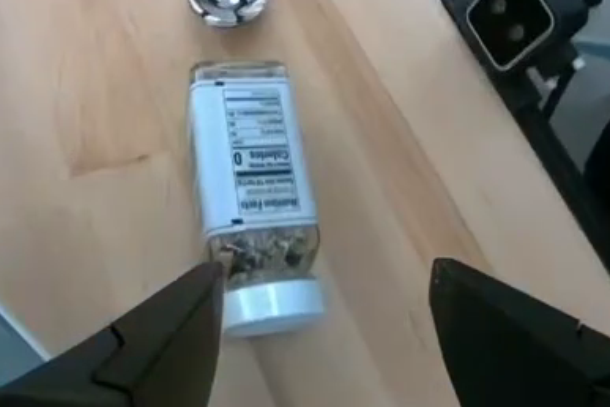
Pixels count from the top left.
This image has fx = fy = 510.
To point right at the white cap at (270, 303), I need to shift fourteen millimetres left and forty millimetres down.
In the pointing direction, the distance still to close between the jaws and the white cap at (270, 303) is fifty-four millimetres.
